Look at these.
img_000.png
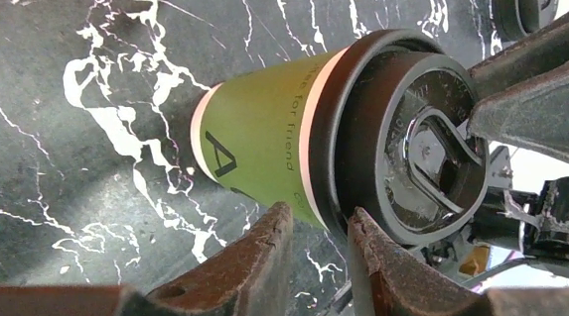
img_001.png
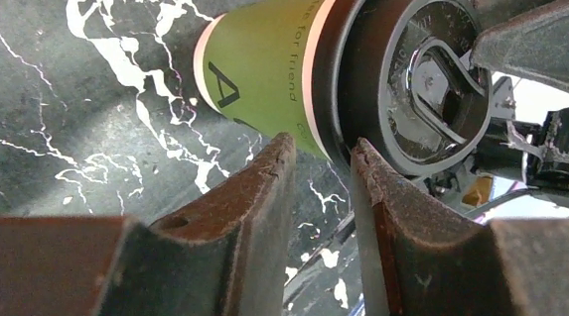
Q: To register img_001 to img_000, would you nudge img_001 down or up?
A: down
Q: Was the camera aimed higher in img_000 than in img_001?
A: yes
